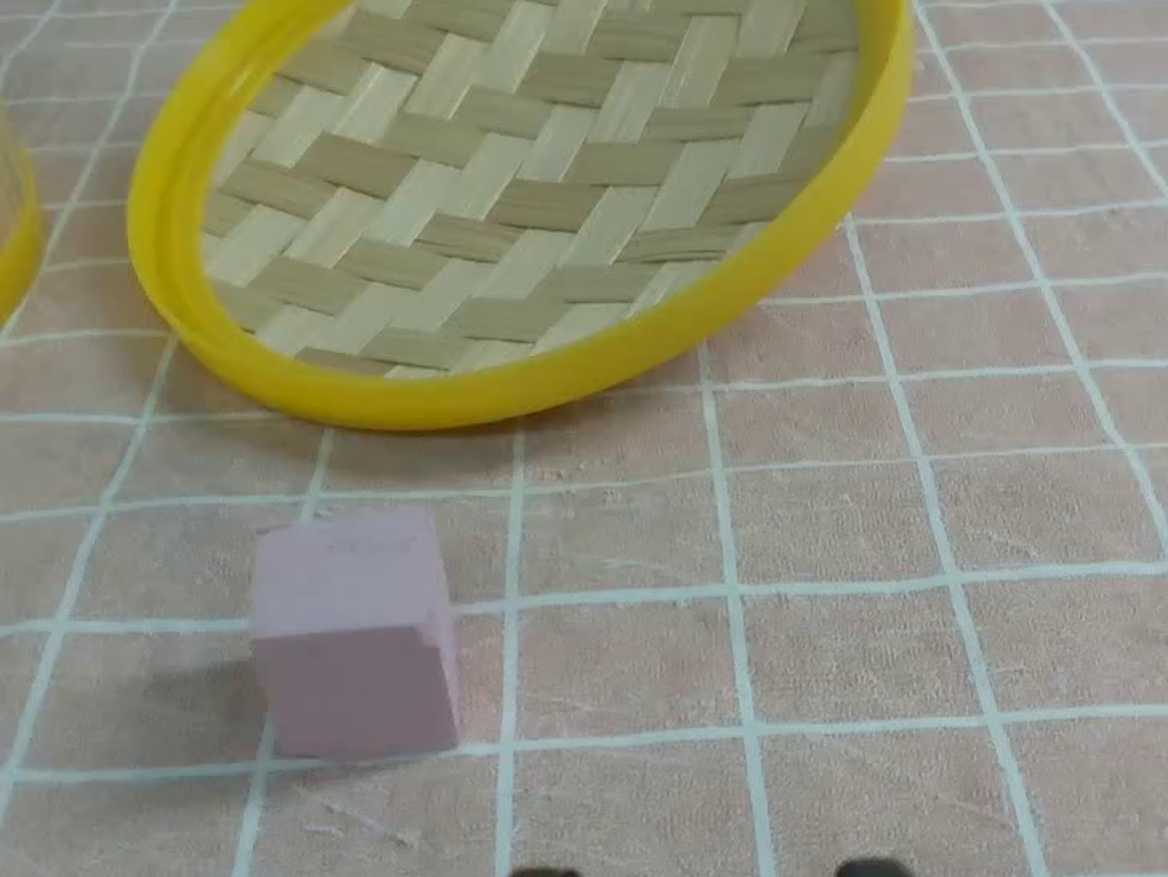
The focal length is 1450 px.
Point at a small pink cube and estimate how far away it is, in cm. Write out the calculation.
Pixel: (354, 640)
Opposite edges: (340, 518), (367, 757)
Size in the image = √((367 − 340)² + (757 − 518)²) = 241 px
True size ≈ 4.7 cm
Depth = focal length × true size / size in the image = 1450 × 4.7 / 241 = 28.3 cm
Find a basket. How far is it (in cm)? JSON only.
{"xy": [476, 188], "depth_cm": 41.9}
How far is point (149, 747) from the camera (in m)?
0.29
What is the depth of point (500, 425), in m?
0.37
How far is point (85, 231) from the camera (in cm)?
45.0
